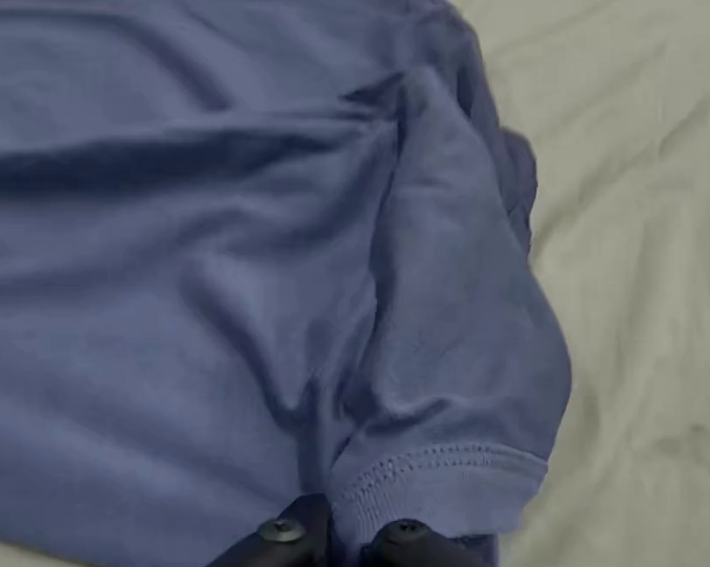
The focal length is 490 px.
So how far away from us is point (548, 549) in this picture in mm?

131 mm, roughly.

Camera-to-point (319, 45) range in mm?

Close to 280 mm.

What's the distance from my viewpoint to point (586, 436) in mm?

Roughly 149 mm from the viewpoint.

Point (378, 29) nearer to the lens than point (45, 90)? Write 1 for yes and 0 for no.

0

How far back from the lens is point (703, 85) in mm?

It's about 283 mm away.

the depth at point (125, 44) in mm?

Roughly 271 mm.

Find the real distance, not the image one, between point (586, 436) and point (703, 85). Report lengths in mm.

About 295 mm.

